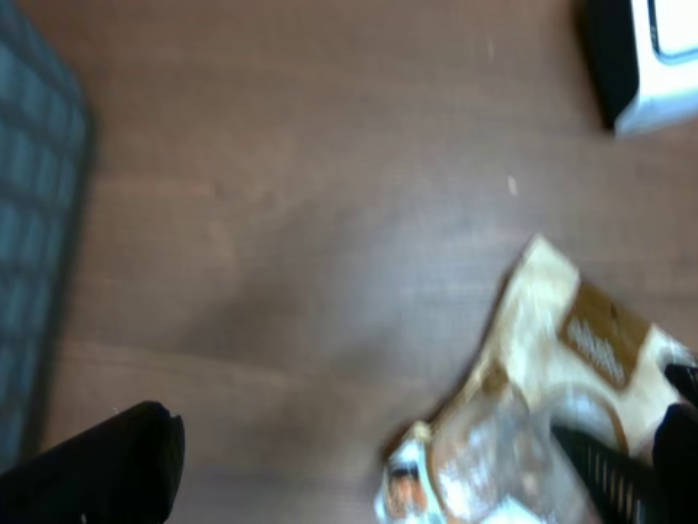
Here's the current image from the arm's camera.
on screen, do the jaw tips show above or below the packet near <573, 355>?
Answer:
The jaw tips appear below the packet near <573, 355> in the shot.
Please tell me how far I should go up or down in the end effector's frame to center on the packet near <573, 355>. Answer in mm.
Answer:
Move 135mm down.
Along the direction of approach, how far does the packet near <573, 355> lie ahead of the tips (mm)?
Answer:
It's 203mm.
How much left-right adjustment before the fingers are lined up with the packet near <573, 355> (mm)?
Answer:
Roughly 120mm right.
